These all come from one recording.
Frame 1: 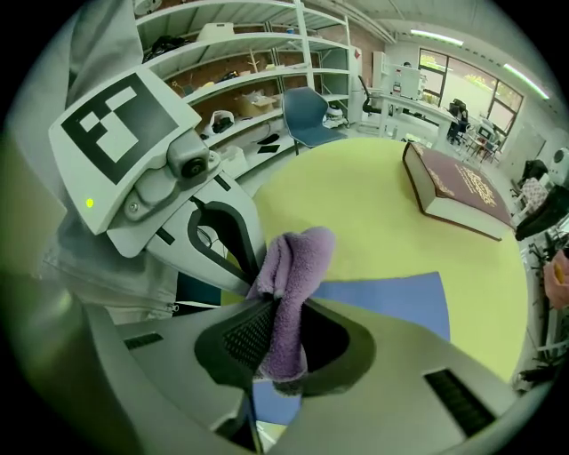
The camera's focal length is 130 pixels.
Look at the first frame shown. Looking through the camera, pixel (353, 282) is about 12.5 centimetres away.
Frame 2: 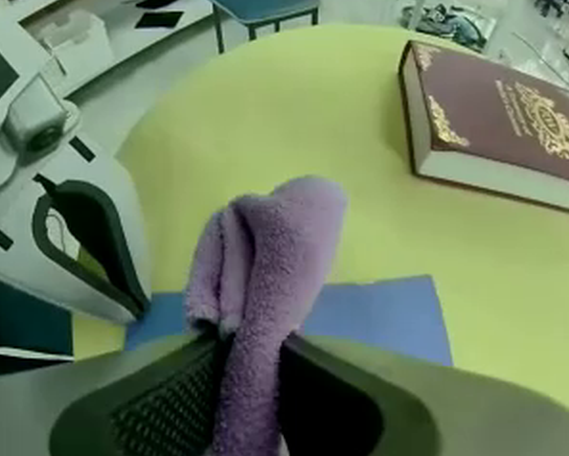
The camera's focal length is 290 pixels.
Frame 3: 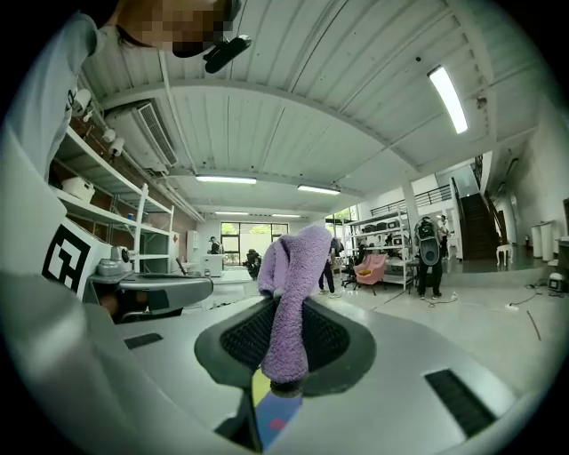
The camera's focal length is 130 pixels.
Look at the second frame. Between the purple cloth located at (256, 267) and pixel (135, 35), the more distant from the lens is pixel (135, 35).
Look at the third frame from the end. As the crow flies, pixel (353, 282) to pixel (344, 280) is 0.9 centimetres.
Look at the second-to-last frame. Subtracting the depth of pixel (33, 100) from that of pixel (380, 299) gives 10.9 centimetres.
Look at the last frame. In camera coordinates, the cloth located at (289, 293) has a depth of 9.2 centimetres.
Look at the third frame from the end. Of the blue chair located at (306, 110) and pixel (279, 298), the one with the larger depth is the blue chair located at (306, 110).
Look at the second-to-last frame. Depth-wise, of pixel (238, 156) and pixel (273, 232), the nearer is pixel (273, 232).
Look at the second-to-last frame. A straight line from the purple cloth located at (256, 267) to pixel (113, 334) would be 13.7 centimetres long.
